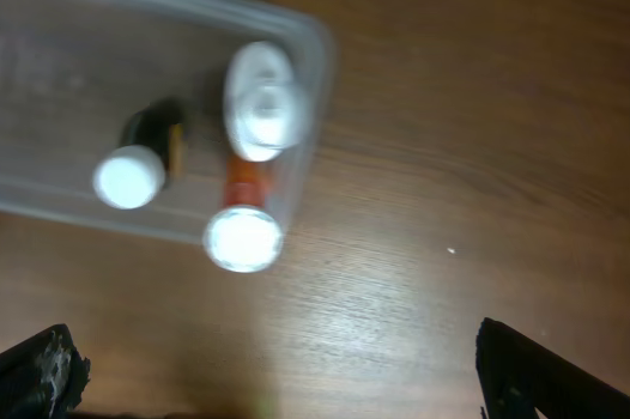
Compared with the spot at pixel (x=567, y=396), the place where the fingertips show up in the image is higher.
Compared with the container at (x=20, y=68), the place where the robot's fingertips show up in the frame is lower.
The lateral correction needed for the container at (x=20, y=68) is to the left.
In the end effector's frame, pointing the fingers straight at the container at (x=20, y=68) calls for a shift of 7.0 inches left and 1.7 inches up.
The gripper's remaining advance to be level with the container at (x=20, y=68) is 8.9 inches.
